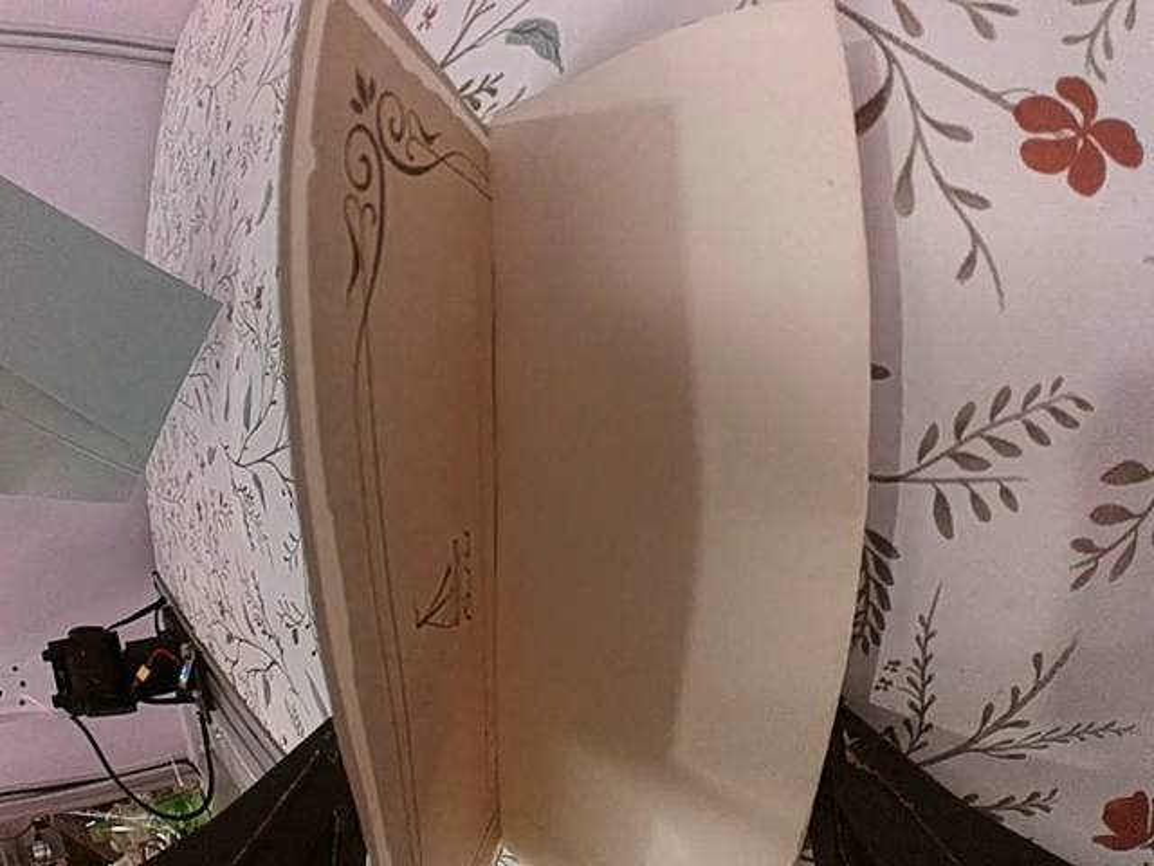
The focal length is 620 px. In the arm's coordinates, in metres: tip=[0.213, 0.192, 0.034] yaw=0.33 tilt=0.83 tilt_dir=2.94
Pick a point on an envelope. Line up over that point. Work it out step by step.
Envelope: at (101, 332)
Spot straight below the gripper: (587, 743)
Error right in the picture ≈ -0.291 m
Error up in the picture ≈ 0.099 m
Picture right, in the arm's axes = (cos(yaw), sin(yaw)) = (cos(0.33), sin(0.33)) = (0.946, 0.324)
Picture up, in the arm's axes = (-sin(yaw), cos(yaw)) = (-0.324, 0.946)
Move = error right × picture right + error up × picture up = -0.291 × (0.946, 0.324) + 0.099 × (-0.324, 0.946) = (-0.307, -0.001) m
Goal = tip + move = (0.213, 0.192) + (-0.307, -0.001) = (-0.094, 0.191) m
Distance to move = √((-0.307)² + (-0.001)²) = 0.307 m
Already lined up (within 0.02 m)? 0.307 ≥ 0.02, so no
